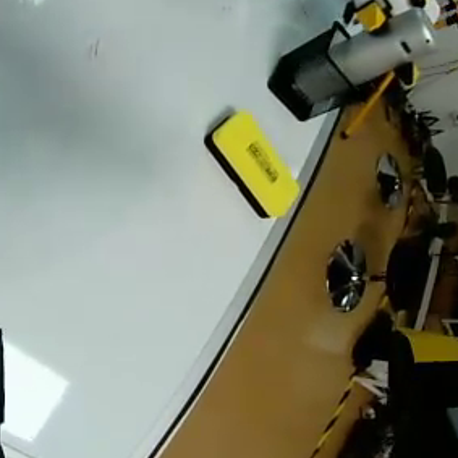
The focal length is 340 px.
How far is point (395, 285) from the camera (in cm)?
126.6
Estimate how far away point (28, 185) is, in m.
0.246
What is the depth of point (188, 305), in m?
0.300
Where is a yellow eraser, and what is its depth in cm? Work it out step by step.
Position in the image: (240, 146)
Opposite edges: (224, 123), (286, 211)
Size in the image = √((286 - 224)² + (211 - 123)²) = 108 px
True size ≈ 11.0 cm
Depth = focal length × true size / size in the image = 340 × 11.0 / 108 = 34.6 cm
